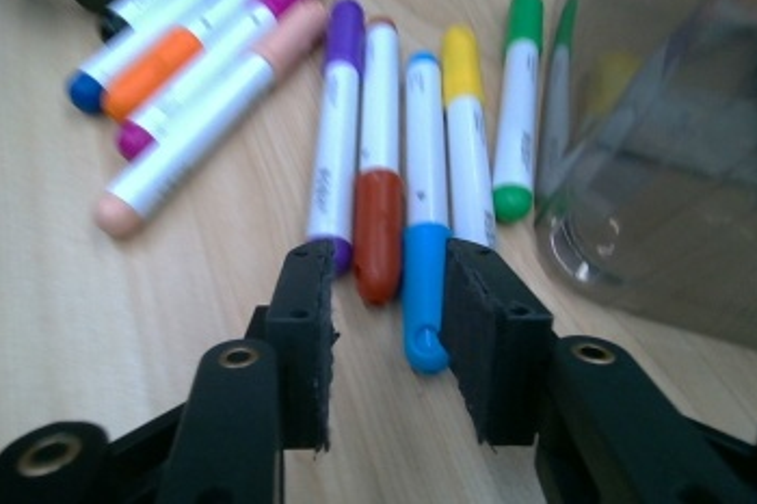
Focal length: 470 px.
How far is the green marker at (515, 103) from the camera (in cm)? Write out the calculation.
True size ≈ 1.4 cm
Edge pixels: (499, 103), (536, 105)
Size in pixels = √((536 - 499)² + (105 - 103)²) = 37 px
Distance from the camera = focal length × true size / size in pixels = 470 × 1.4 / 37 = 17.8 cm
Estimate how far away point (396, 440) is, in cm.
13.9
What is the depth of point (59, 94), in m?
0.192
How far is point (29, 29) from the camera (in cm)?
20.8
